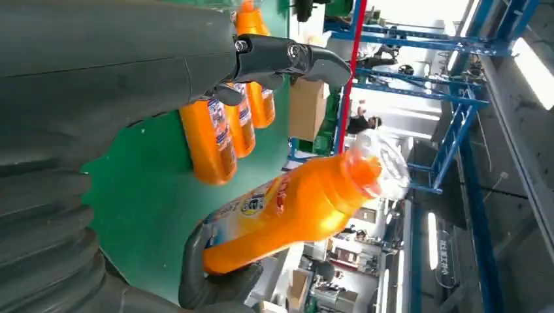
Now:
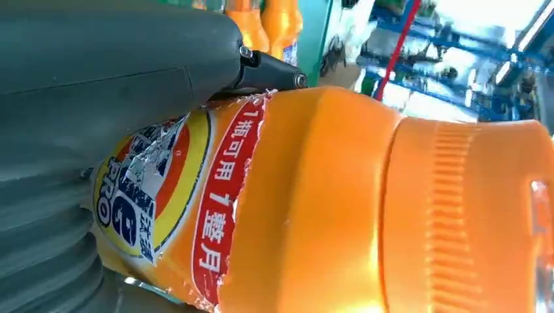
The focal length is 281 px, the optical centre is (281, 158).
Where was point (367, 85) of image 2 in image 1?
[334, 92]
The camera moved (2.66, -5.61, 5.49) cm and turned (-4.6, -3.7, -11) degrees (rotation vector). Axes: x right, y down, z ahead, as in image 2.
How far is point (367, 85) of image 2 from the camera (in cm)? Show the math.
Match in image 1: (334, 92)
Lens distortion: small
Corrected for the turn = (334, 92) rotated by (4.6, 3.7, 11) degrees = (369, 80)
Disparity in y = 80 - 85 = -5 px, too small to triangulate
Estimated depth: about 274.8 cm
